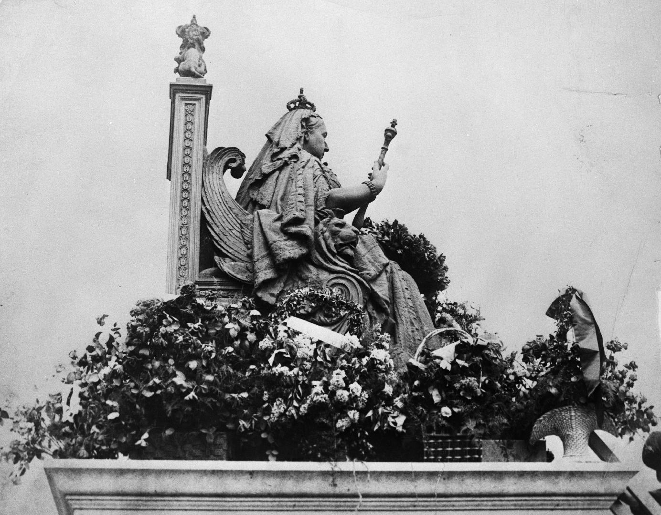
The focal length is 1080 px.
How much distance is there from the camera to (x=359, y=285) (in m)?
7.48

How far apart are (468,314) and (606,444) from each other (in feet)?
7.01

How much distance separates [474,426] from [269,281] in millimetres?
1814

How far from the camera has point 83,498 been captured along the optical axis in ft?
19.5

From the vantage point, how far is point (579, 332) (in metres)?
6.71

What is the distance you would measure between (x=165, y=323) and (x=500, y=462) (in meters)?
2.15

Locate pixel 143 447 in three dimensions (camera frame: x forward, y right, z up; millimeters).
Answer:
(6258, -1078, -1098)

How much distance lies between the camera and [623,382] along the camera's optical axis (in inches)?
270

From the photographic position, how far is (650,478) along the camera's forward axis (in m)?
6.58

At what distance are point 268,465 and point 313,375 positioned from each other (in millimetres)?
688

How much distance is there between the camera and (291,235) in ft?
24.7

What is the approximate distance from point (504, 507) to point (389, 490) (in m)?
0.65

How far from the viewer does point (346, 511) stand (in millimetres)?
5934

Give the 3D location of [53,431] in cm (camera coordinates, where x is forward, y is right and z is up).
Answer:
(640, -164, -103)

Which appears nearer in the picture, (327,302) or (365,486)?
(365,486)

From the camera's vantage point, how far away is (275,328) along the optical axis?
22.2ft

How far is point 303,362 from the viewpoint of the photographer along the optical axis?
6.46m

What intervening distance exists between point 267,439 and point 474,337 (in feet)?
4.97

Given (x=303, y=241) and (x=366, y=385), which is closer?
(x=366, y=385)

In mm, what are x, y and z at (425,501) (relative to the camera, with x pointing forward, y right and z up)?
(5996, 528, -1356)
